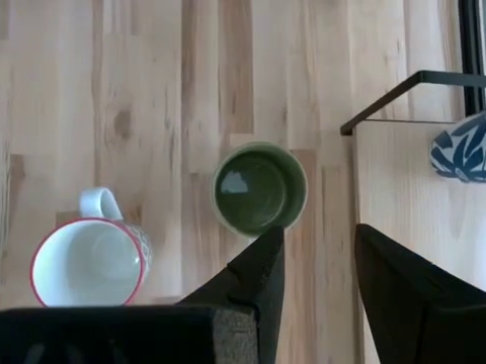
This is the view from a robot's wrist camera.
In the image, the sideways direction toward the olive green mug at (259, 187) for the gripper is left.
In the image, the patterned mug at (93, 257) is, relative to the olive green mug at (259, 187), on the left.
